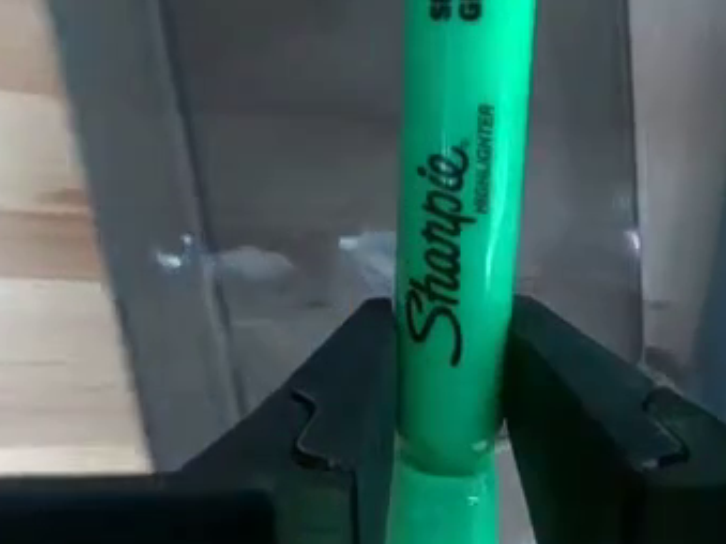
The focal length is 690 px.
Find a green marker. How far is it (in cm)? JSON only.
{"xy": [457, 78], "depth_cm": 8.3}
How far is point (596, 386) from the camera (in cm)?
7.4
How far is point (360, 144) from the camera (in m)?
0.17
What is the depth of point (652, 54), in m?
0.19
